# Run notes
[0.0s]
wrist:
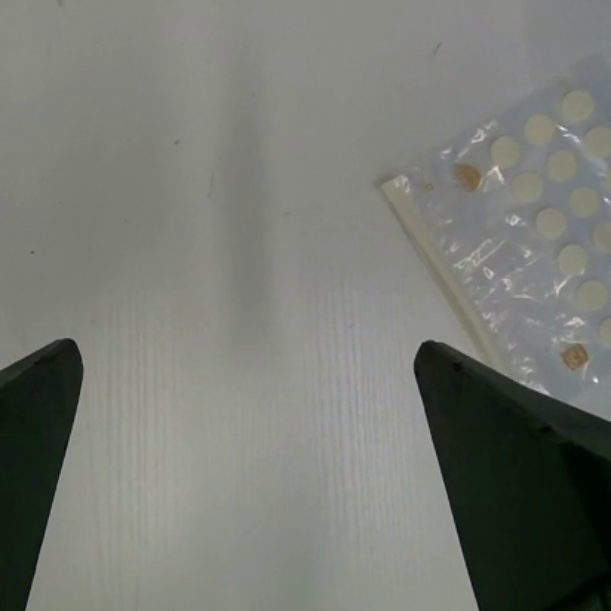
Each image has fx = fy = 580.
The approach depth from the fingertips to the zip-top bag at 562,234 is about 0.161 m.
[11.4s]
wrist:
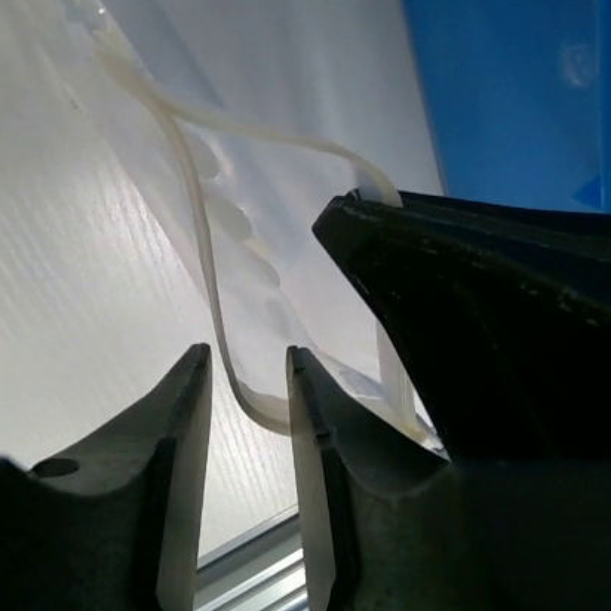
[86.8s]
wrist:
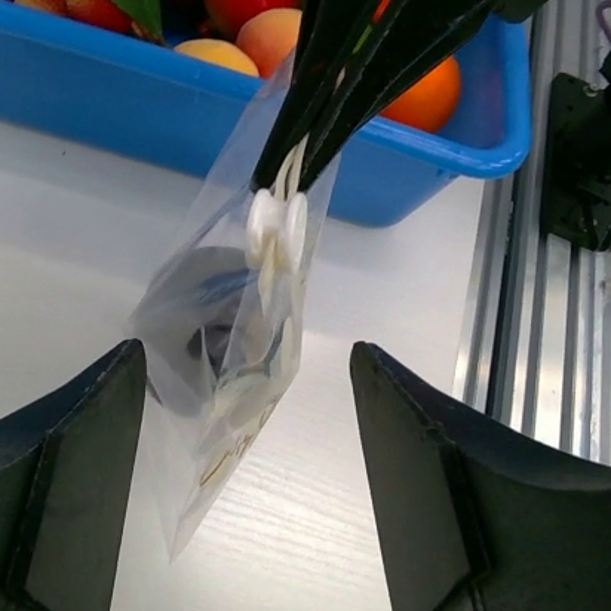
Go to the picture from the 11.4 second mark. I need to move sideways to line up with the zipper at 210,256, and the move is 0.021 m left.
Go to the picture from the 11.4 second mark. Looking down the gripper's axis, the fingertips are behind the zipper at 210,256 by 0.090 m.
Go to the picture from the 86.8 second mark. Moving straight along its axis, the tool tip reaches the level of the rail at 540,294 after 0.209 m.
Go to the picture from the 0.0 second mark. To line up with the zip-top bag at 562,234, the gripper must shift right.
